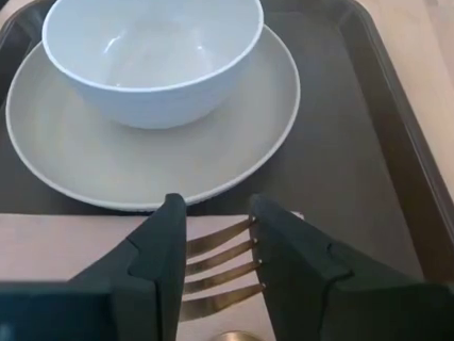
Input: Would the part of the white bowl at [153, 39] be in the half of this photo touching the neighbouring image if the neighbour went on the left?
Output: Yes
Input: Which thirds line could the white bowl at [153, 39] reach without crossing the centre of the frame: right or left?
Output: Left
